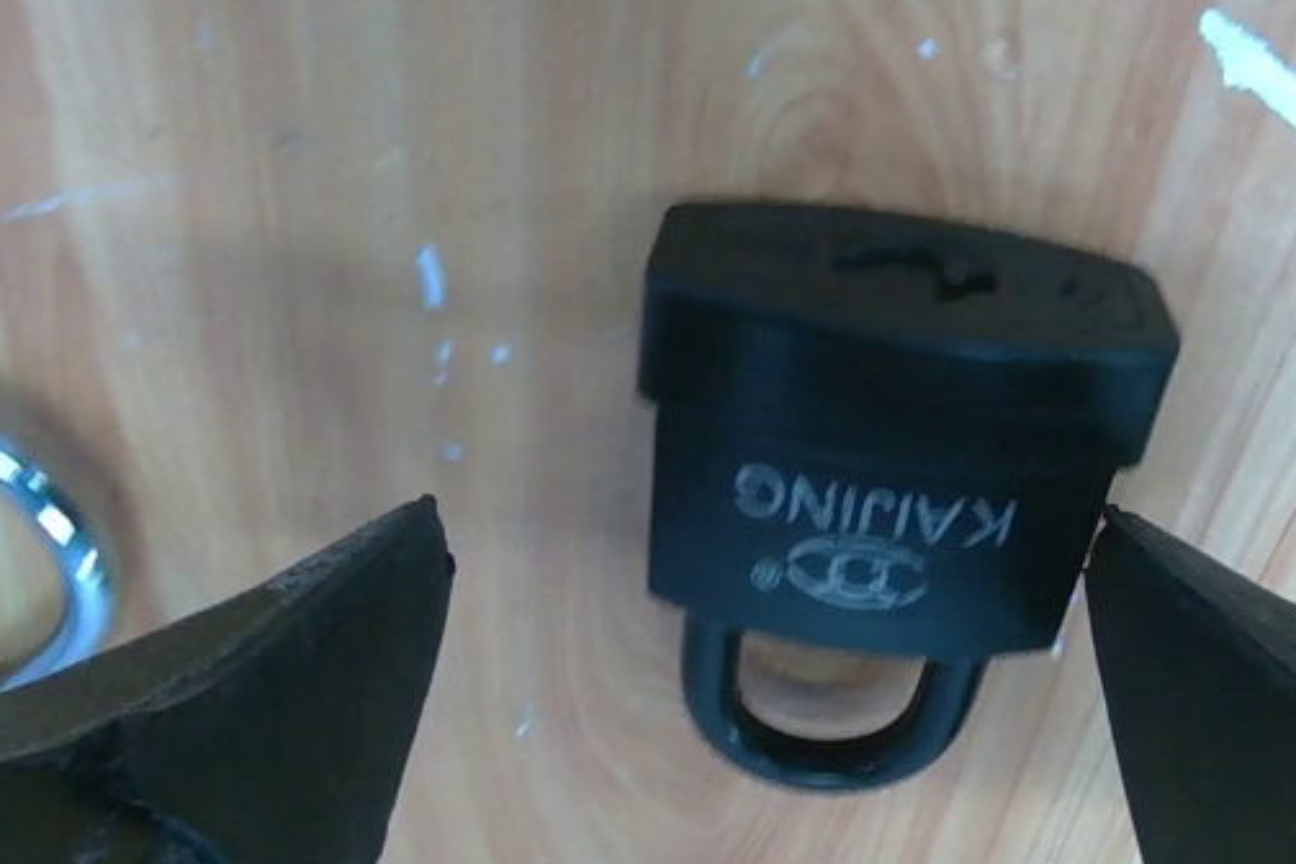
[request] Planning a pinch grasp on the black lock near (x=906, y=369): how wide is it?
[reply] About 5.0 centimeters.
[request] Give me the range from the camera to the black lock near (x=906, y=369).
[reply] About 11.3 centimeters.
